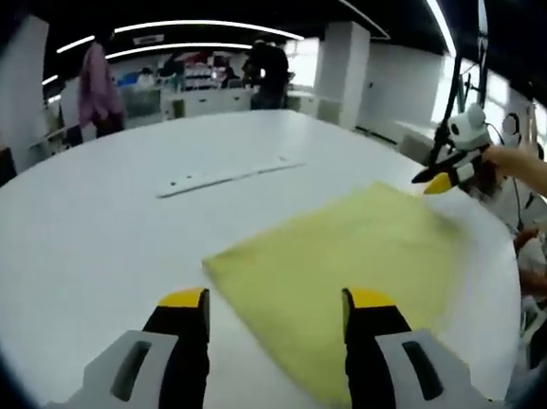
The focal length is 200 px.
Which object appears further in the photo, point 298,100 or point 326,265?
point 298,100

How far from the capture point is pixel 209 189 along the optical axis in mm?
299

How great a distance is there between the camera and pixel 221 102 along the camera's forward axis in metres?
2.02

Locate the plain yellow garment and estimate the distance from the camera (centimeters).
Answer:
[342,257], 20.6 centimeters

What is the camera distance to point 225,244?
8.34 inches

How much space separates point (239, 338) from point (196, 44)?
642.6cm

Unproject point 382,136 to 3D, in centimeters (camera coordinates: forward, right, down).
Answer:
(397.4, 251.9, -157.4)

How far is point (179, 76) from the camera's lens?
429.5 cm

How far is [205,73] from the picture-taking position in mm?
4605

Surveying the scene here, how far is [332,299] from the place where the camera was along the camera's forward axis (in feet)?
0.53

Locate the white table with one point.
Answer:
(77, 239)

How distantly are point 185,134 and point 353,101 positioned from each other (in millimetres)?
4150

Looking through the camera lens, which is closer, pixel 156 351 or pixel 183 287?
pixel 156 351

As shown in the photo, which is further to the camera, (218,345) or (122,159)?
(122,159)

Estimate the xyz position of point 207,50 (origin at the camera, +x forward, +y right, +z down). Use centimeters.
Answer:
(428.0, -191.0, -442.4)

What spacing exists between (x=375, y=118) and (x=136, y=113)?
4611mm

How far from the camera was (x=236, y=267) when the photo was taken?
0.606 feet

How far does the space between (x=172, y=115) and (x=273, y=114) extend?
153.9 centimetres

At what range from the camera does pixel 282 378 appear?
0.342 feet
